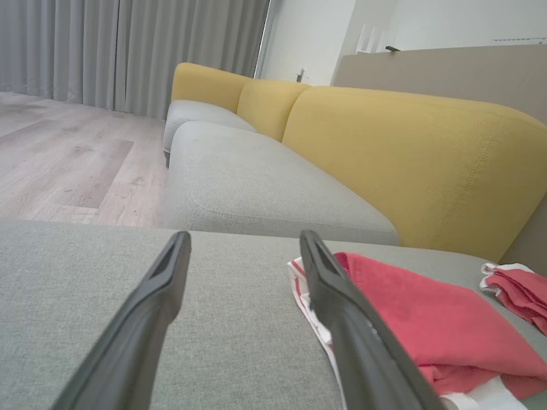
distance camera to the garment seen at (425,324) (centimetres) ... 23.8
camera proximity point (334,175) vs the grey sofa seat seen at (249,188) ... grey sofa seat seen at (249,188)
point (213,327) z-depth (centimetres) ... 21.2
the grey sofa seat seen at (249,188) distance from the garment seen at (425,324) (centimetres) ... 45.6
